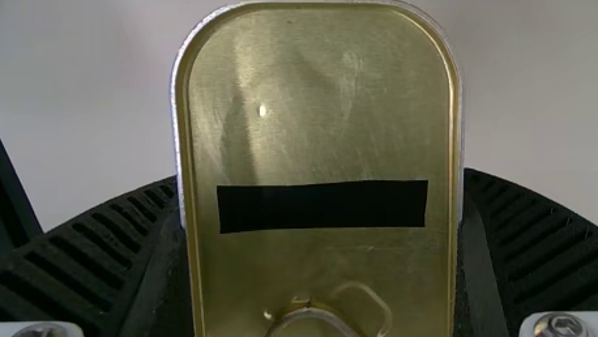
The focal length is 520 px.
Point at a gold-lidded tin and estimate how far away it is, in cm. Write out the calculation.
Pixel: (317, 105)
Opposite edges: (187, 232), (456, 228)
Size in the image = √((456 − 187)² + (232 − 228)²) = 269 px
Actual size ≈ 5.2 cm
Distance from the camera = focal length × actual size / size in the image = 520 × 5.2 / 269 = 10.1 cm
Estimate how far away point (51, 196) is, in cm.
26.5
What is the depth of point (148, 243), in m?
0.091
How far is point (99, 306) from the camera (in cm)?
7.8
